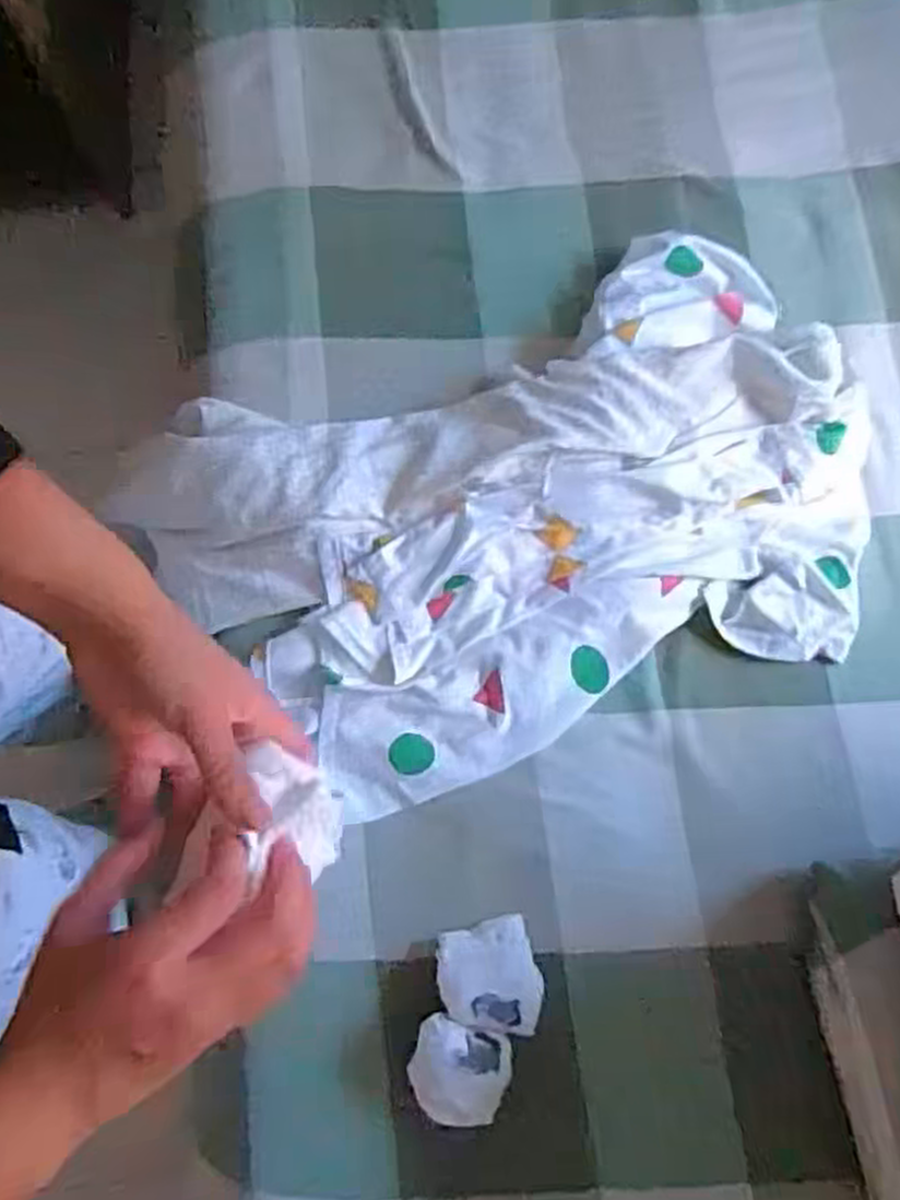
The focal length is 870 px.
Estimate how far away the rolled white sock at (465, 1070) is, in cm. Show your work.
Endpoints: (474, 1029), (438, 1125)
Physical span ≈ 7.8 cm
Span in pixels = √((474 − 438)² + (1125 − 1029)²) = 103 px
Distance from the camera = focal length × physical span ÷ span in pixels = 870 × 7.8 ÷ 103 = 65.9 cm
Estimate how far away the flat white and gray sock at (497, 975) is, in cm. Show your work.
Endpoints: (502, 915), (502, 1034)
Physical span ≈ 9.5 cm
Span in pixels = 1034 − 915 = 119 px
Distance from the camera = focal length × physical span ÷ span in pixels = 870 × 9.5 ÷ 119 = 69.5 cm
